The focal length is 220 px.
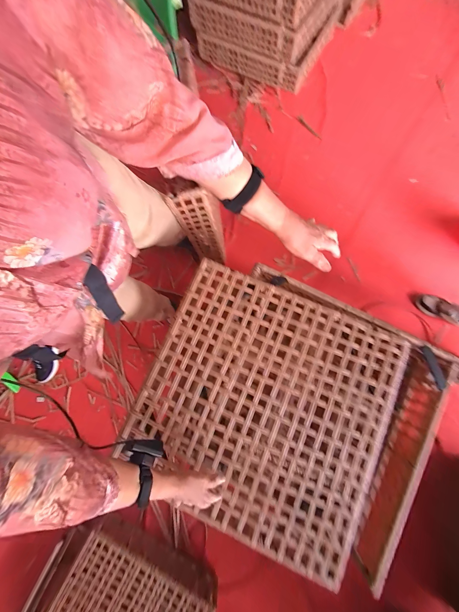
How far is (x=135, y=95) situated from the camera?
216mm

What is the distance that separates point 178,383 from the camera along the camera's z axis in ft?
1.99

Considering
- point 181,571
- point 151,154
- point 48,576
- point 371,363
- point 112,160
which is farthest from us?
point 48,576

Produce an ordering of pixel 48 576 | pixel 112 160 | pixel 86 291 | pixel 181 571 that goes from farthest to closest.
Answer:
pixel 48 576
pixel 181 571
pixel 112 160
pixel 86 291

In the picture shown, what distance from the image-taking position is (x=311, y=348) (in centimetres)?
61.1

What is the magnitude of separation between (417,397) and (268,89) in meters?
1.96

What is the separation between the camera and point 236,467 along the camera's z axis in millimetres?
567

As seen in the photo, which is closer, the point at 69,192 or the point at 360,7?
the point at 69,192

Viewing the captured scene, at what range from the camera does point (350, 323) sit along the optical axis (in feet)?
2.04

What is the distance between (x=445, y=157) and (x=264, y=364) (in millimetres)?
1756

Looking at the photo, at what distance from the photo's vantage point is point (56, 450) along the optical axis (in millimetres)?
281

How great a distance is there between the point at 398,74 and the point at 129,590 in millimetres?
3336

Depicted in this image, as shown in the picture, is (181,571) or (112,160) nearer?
(112,160)

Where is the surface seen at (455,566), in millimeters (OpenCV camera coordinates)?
(905, 1043, 882)

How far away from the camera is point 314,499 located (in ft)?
1.79

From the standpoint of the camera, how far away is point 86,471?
313mm

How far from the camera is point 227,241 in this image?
1367 mm

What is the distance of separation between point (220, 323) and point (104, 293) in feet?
1.04

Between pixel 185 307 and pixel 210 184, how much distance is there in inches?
14.58

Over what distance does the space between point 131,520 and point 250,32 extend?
2.78 metres

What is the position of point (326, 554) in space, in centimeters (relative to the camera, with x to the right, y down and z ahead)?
(23.0, 58.9, 52.2)

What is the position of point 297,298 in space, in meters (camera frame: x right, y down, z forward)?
(0.200, -0.022, 0.646)

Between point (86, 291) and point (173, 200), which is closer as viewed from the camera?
point (86, 291)
